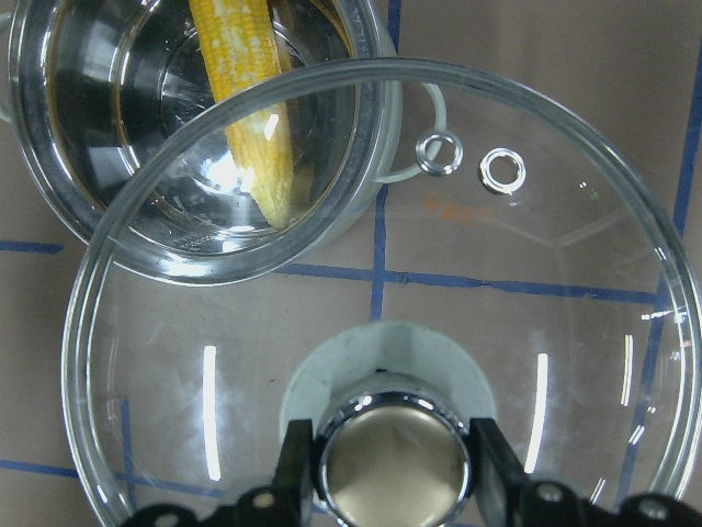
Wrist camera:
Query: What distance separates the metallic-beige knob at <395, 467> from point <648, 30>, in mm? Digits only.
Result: 398
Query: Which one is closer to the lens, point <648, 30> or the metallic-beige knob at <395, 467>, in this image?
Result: metallic-beige knob at <395, 467>
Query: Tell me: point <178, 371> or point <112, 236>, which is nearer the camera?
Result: point <112, 236>
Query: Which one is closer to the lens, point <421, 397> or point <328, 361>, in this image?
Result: point <421, 397>
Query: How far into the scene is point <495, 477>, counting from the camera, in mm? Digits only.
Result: 127
